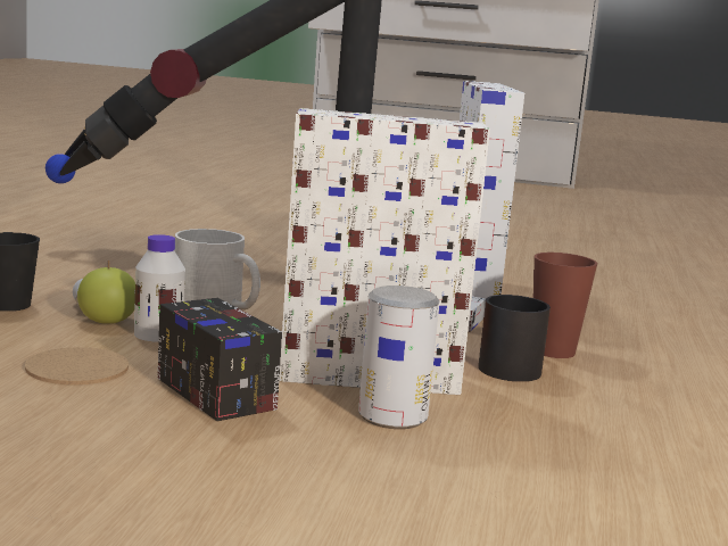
Is the camera closer to the mug at (216, 266) than to the can at (398, 356)?
1: Yes 2: No
Answer: 2
Tell me whether the cup at (563, 297) is closer to the camera than point (471, 239).
1: No 2: Yes
Answer: 1
Compute the depth of point (569, 324) in camera coordinates.
1: 45.4 inches 2: 26.3 inches
Answer: 1
Of the bottle at (156, 284) and point (272, 304), which is a longer way from the camera?
1: the bottle at (156, 284) 2: point (272, 304)
Answer: 2
Is point (528, 262) farther from the camera than point (87, 404)?
1: No 2: Yes
Answer: 2
Is point (482, 221) less than 20 inches from the camera?
1: No 2: Yes
Answer: 1
Find the real distance, not the image one, between the can at (398, 356) and the cup at (563, 297).
1: 12.4 inches 2: 6.2 inches
Answer: 1
Point (709, 284) is how far from the camera?
1: 62.9 inches 2: 94.8 inches
Answer: 1
